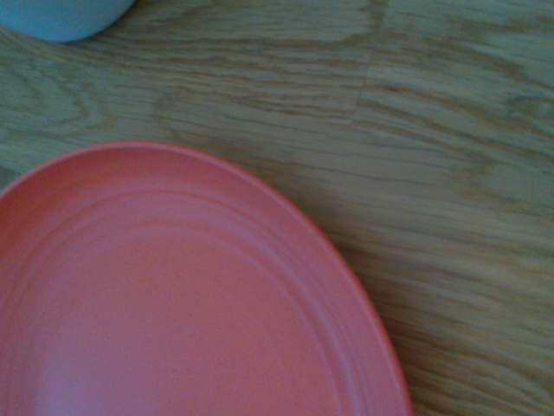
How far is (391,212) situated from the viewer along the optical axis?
0.485ft

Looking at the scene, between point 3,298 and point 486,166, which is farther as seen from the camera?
point 3,298

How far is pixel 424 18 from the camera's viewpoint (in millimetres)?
148

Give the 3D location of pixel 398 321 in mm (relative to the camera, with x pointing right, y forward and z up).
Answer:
(33, 145, -33)

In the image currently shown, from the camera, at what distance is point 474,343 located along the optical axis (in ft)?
0.449

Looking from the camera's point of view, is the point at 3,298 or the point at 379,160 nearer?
the point at 379,160

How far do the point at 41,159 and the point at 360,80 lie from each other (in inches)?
4.97

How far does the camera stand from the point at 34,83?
0.685 feet

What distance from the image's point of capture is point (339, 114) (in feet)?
0.513

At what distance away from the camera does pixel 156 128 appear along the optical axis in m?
0.183

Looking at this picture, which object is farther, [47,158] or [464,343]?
[47,158]

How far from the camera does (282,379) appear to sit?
15.2cm

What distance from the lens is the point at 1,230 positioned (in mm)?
179

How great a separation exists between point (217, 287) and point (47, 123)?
0.099m

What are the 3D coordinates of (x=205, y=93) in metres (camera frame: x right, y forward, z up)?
(-0.024, 0.176, 0.037)

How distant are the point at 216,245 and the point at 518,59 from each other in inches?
3.92

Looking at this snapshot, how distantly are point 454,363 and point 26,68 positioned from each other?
0.621ft

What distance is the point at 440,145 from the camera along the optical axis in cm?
14.4

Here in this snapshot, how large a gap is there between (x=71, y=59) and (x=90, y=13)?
0.028m

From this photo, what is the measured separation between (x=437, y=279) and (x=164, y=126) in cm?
10.3

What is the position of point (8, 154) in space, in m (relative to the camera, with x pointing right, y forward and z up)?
(-0.108, 0.211, 0.019)
